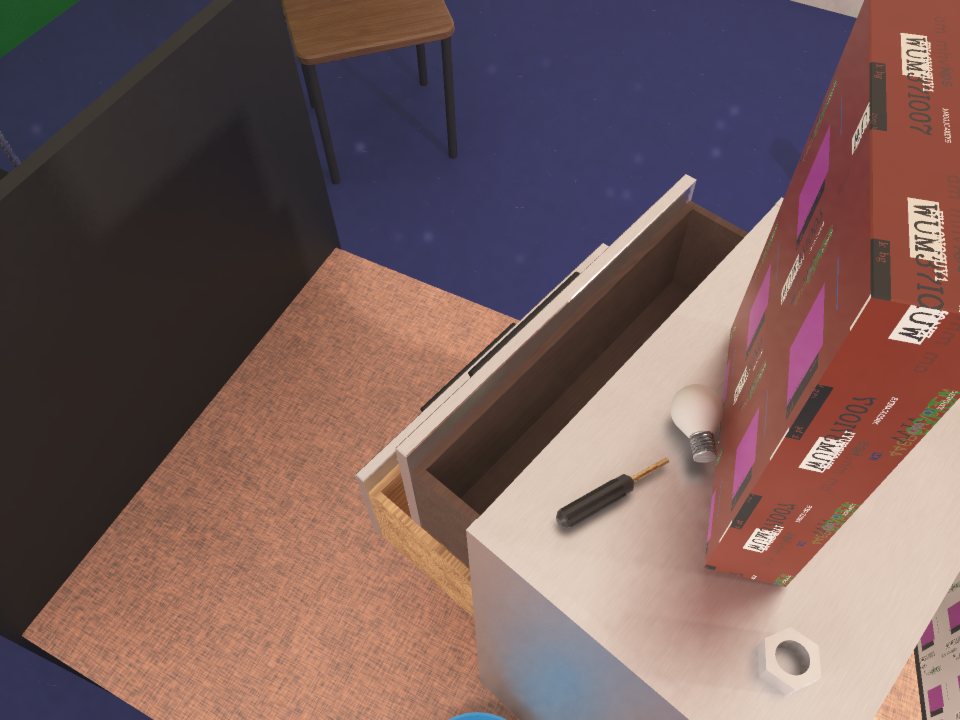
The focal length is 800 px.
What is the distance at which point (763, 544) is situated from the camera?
483 millimetres

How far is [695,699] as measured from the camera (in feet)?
1.607

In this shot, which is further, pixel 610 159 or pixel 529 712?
pixel 610 159

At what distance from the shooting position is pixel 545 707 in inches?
30.24

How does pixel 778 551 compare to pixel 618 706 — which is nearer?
pixel 778 551

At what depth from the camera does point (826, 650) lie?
504 mm

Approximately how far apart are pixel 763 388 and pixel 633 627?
0.177 meters

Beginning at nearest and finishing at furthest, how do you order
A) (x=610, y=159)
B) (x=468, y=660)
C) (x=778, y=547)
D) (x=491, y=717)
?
(x=778, y=547)
(x=491, y=717)
(x=468, y=660)
(x=610, y=159)

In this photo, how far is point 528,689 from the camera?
30.26 inches

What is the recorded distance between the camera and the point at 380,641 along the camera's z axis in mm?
970

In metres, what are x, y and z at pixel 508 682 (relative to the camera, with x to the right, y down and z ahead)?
(0.029, 0.328, 0.818)

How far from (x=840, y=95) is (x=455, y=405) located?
33.9 centimetres

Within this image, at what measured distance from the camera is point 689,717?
1.587ft

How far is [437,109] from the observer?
2.695 meters

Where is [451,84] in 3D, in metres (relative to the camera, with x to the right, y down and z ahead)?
(-0.083, -0.799, 2.329)

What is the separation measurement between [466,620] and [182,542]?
0.385 m

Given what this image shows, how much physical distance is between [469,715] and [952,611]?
49.8 cm

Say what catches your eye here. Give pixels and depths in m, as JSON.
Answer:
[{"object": "bulb", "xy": [698, 418], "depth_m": 0.563}, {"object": "nut", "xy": [800, 649], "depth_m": 0.495}]
